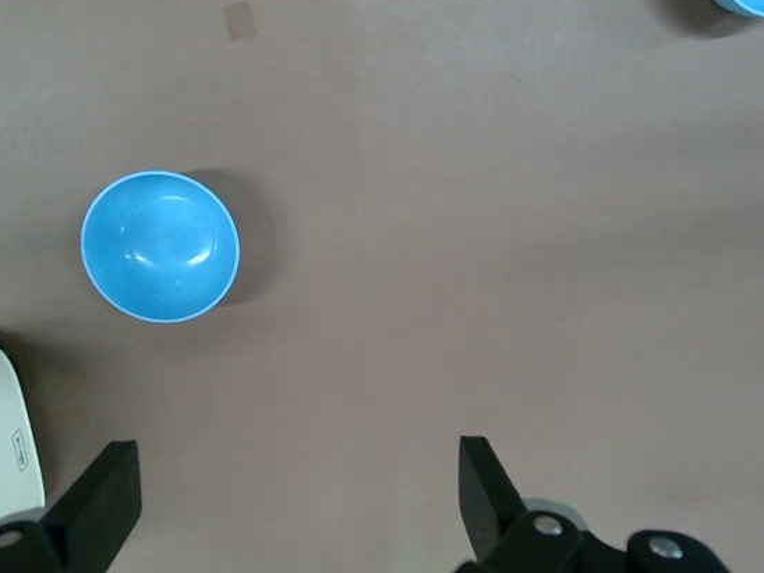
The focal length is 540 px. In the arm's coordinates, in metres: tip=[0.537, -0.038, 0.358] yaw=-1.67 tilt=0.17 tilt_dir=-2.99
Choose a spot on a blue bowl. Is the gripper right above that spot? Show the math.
Blue bowl: pixel (159, 237)
Where the gripper would land: (308, 215)
Gap right in the image ≈ -0.138 m
Gap up in the image ≈ -0.014 m
Image right, in the arm's axes = (cos(yaw), sin(yaw)) = (cos(-1.67), sin(-1.67)) = (-0.099, -0.995)
Image up, in the arm's axes = (-sin(yaw), cos(yaw)) = (0.995, -0.099)
Move = gap right * image right + gap up * image up = -0.138 * (-0.099, -0.995) + (-0.014) * (0.995, -0.099) = (0.000, 0.139) m
New position = tip + move = (0.537, -0.038) + (0.000, 0.139) = (0.537, 0.101) m
Distance to move = sqrt(0.000^2 + 0.139^2) = 0.139 m
Lined up (within 0.02 m)? 0.139 >= 0.02, so no
